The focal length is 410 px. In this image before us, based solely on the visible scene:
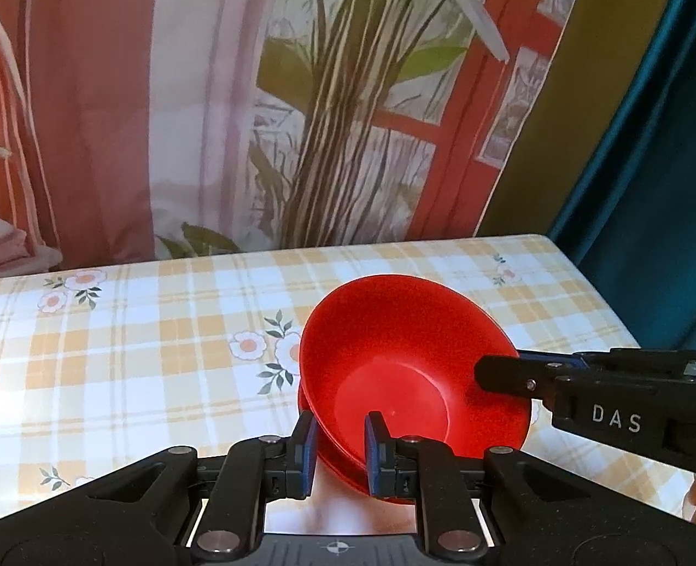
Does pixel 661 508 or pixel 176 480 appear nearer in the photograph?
pixel 176 480

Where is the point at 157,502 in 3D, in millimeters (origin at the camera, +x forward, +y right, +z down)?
(64, -37, 41)

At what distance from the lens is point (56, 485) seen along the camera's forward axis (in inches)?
6.86

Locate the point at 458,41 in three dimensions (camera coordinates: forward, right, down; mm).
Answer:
(336, 106, -236)

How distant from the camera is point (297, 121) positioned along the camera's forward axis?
35.9 centimetres

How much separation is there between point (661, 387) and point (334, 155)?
14.03 inches

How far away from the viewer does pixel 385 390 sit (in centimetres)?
21.3

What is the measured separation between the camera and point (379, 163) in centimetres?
41.1

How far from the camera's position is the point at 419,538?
0.059 m

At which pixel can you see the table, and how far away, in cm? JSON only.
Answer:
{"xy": [100, 365], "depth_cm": 24.3}

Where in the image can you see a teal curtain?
(675,172)

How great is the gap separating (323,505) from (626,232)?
51.4 cm

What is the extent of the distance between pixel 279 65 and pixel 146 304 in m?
0.229

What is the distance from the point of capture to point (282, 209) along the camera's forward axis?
1.405 feet

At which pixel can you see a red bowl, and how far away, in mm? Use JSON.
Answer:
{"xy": [401, 348], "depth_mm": 225}

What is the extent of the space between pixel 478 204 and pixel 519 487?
0.463 m

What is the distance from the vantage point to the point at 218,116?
335 millimetres

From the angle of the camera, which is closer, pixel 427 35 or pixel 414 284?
pixel 414 284

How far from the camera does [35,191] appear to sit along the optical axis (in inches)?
12.20
